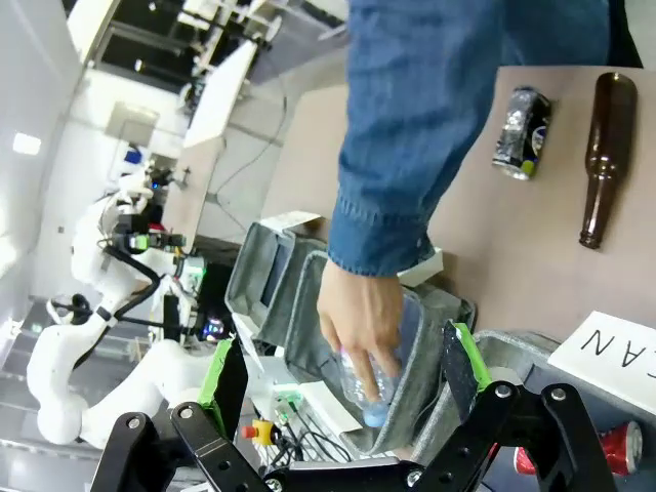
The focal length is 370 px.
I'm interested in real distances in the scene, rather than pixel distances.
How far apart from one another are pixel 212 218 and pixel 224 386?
93.87 inches

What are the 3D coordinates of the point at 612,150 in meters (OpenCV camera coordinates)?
(0.290, -0.104, 0.292)

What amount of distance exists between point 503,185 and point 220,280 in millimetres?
1880

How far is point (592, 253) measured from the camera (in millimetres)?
334

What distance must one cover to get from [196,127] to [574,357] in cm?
256.0

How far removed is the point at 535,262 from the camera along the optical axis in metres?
0.39

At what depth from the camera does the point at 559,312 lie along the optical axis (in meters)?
0.36

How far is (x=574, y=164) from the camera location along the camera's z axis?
0.37 metres

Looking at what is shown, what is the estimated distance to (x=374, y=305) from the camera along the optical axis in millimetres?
353

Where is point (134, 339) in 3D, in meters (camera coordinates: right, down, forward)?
(-2.593, 1.170, 4.486)

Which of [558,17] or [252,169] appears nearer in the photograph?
[558,17]

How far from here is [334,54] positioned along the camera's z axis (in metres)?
2.77

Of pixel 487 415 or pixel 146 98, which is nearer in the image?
pixel 487 415

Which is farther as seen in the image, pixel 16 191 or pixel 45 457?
pixel 16 191

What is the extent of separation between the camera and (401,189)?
0.987ft

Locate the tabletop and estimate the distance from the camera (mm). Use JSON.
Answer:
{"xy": [534, 256], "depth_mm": 397}

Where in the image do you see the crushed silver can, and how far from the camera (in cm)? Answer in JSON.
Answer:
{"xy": [521, 131], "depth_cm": 39.0}

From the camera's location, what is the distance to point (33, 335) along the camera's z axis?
3.91 meters

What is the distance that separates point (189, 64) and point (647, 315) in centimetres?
607.1
